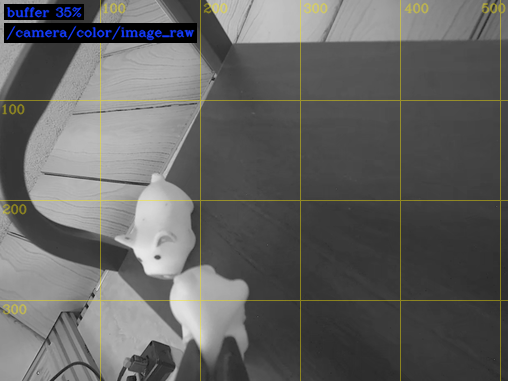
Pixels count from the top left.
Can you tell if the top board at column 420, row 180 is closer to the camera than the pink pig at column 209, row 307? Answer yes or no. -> no
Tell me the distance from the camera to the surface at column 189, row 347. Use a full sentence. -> From where the picture was taken, the surface at column 189, row 347 is about 0.085 m away.
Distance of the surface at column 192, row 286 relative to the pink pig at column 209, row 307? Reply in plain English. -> Straight-line distance, the pink pig at column 209, row 307 to the surface at column 192, row 286: 0.009 m.
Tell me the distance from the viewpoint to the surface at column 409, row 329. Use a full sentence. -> The range from the camera to the surface at column 409, row 329 is 0.102 m.
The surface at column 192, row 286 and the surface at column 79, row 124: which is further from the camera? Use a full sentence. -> Between the surface at column 192, row 286 and the surface at column 79, row 124, the greater distance from the camera belongs to the surface at column 79, row 124.
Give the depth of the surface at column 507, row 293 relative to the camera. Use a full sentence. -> In this image, the depth of the surface at column 507, row 293 is roughly 0.096 m.
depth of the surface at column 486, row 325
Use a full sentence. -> The surface at column 486, row 325 appears at a camera distance of 0.096 m.
